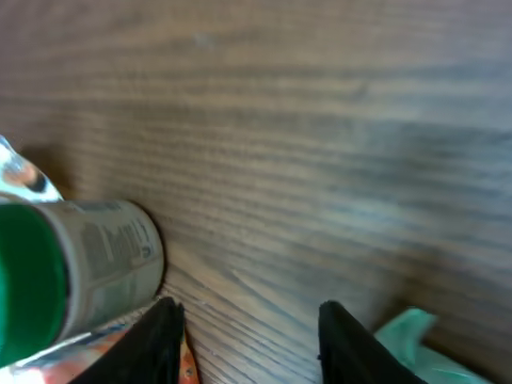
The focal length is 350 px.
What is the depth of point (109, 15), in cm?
21.5
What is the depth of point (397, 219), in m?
0.14
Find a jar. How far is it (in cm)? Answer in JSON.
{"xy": [37, 270], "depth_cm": 12.7}
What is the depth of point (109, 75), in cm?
21.4
